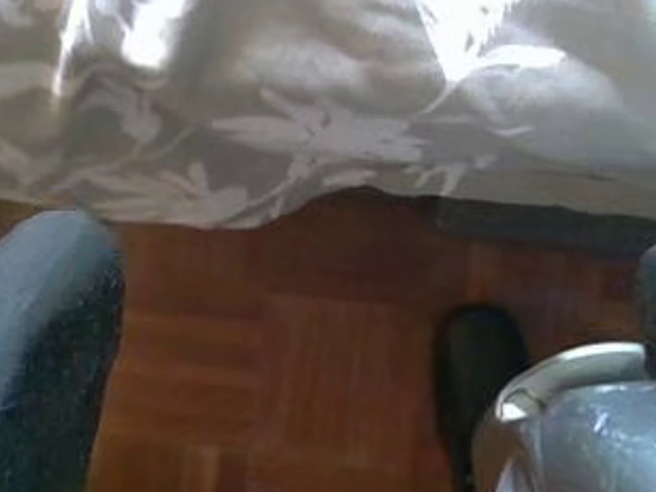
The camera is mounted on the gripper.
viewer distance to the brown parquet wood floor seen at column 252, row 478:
71.7 centimeters.
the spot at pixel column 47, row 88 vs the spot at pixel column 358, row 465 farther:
The spot at pixel column 358, row 465.
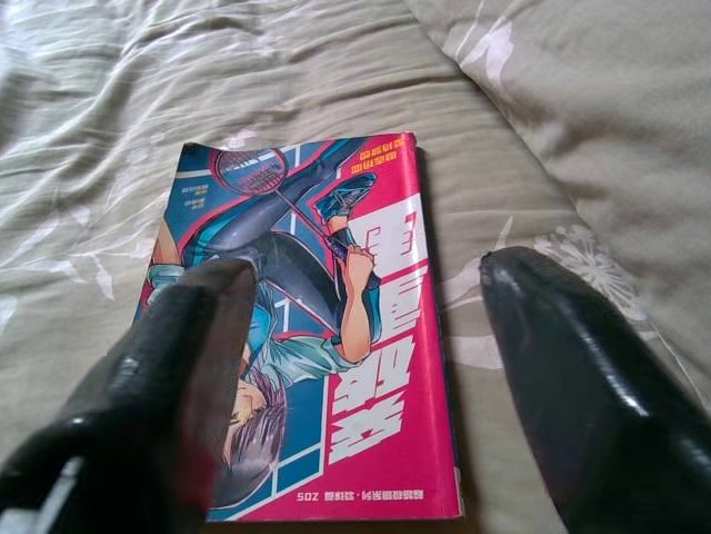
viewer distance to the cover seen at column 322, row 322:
21.4 centimeters.
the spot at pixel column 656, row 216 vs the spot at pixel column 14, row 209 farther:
The spot at pixel column 14, row 209.
